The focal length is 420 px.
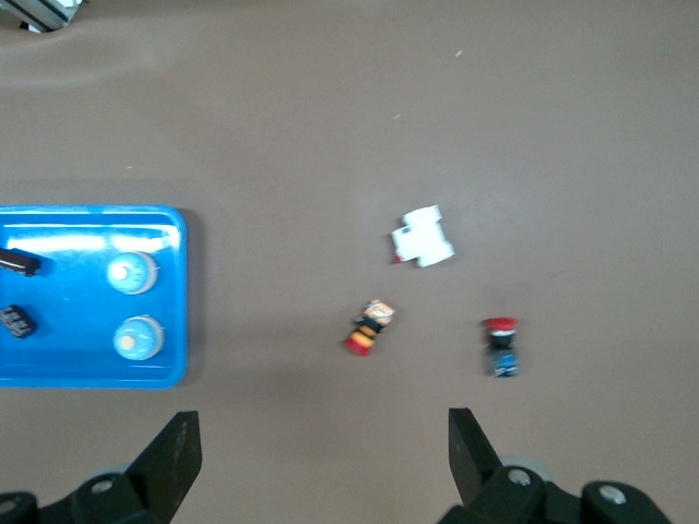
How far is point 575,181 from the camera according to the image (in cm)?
60.1

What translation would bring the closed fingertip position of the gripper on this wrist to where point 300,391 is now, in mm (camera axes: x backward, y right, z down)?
(-459, -64, 128)

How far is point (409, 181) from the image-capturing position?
612mm

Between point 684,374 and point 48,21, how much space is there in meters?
1.05

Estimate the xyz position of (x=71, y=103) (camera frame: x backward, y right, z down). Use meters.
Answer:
(-0.632, -0.423, -0.243)

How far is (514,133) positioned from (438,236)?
191 mm

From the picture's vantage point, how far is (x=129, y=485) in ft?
0.34

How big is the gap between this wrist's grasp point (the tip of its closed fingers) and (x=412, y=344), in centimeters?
46.5

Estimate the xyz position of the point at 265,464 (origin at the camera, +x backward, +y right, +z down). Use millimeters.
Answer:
(-626, -128, 299)

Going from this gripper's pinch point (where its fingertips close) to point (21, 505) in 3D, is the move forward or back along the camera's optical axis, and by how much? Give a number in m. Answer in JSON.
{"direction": "back", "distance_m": 0.068}

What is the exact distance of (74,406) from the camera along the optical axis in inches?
25.07

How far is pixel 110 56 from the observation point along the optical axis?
2.061 ft

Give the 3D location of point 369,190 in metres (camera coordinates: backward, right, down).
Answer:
(-0.614, 0.026, -0.106)

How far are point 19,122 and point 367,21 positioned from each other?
546 mm

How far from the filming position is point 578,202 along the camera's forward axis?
60.1cm

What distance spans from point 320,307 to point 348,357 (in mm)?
84

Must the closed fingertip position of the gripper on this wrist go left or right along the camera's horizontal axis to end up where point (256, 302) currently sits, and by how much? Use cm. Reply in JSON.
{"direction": "left", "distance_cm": 13.0}

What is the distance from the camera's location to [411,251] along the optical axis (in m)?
0.58

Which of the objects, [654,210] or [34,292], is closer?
[654,210]

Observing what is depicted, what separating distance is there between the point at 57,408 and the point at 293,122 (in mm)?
562

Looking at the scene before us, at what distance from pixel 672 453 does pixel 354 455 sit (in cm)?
45.5

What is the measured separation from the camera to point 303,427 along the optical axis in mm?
623

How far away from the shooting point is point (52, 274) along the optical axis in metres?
0.63
